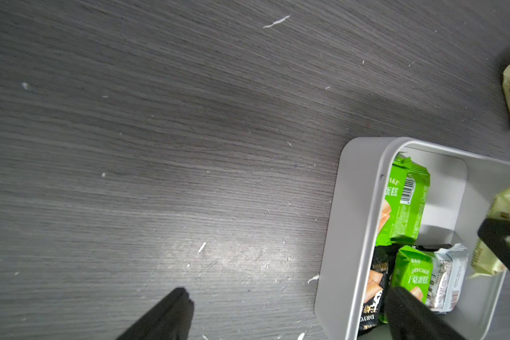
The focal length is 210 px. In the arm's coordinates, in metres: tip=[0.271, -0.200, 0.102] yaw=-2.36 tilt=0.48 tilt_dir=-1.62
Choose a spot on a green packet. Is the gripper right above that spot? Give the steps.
Green packet: at (401, 191)
Spot straight below the gripper: (243, 232)
Gap right in the picture ≈ 0.132 m
Gap up in the picture ≈ 0.029 m
Picture right, in the arm's axes = (cos(yaw), sin(yaw)) = (cos(-2.36), sin(-2.36)) = (-0.710, -0.704)
Picture up, in the arm's axes = (-sin(yaw), cos(yaw)) = (0.704, -0.710)
Move = gap right × picture right + gap up × picture up = 0.132 × (-0.710, -0.704) + 0.029 × (0.704, -0.710) = (-0.073, -0.114) m
New position = tip + move = (0.271, -0.200) + (-0.073, -0.114) = (0.198, -0.314) m
Length of the move = √((-0.073)² + (-0.114)²) = 0.135 m
Lined up (within 0.02 m)? 0.135 ≥ 0.02, so no
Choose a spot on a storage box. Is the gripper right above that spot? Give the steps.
Storage box: at (470, 176)
Spot straight below the gripper: (243, 232)
Gap right in the picture ≈ 0.271 m
Gap up in the picture ≈ 0.031 m
Picture right, in the arm's axes = (cos(yaw), sin(yaw)) = (cos(-2.36), sin(-2.36)) = (-0.710, -0.704)
Picture up, in the arm's axes = (-sin(yaw), cos(yaw)) = (0.704, -0.710)
Move = gap right × picture right + gap up × picture up = 0.271 × (-0.710, -0.704) + 0.031 × (0.704, -0.710) = (-0.171, -0.213) m
New position = tip + move = (0.271, -0.200) + (-0.171, -0.213) = (0.100, -0.413) m
Length of the move = √((-0.171)² + (-0.213)²) = 0.273 m
Lined up (within 0.02 m)? 0.273 ≥ 0.02, so no
